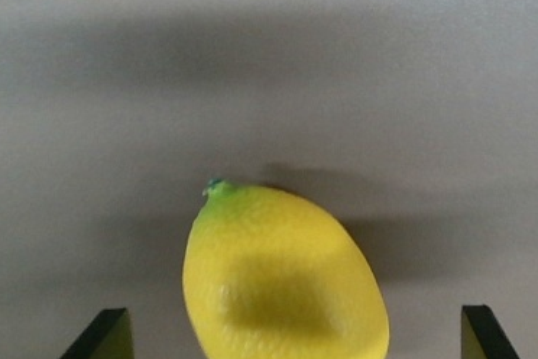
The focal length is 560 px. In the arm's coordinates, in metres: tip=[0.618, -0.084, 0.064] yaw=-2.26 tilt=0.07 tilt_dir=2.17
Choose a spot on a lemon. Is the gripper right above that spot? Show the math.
Lemon: pixel (281, 290)
Where the gripper would land: (301, 287)
Gap right in the picture ≈ -0.006 m
Gap up in the picture ≈ 0.000 m
Picture right, in the arm's axes = (cos(yaw), sin(yaw)) = (cos(-2.26), sin(-2.26)) = (-0.636, -0.772)
Picture up, in the arm's axes = (-sin(yaw), cos(yaw)) = (0.772, -0.636)
Move = gap right × picture right + gap up × picture up = -0.006 × (-0.636, -0.772) + 0.000 × (0.772, -0.636) = (0.004, 0.005) m
New position = tip + move = (0.618, -0.084) + (0.004, 0.005) = (0.622, -0.079) m
Length of the move = √(0.004² + 0.005²) = 0.006 m
Lined up (within 0.02 m)? 0.006 < 0.02, so yes
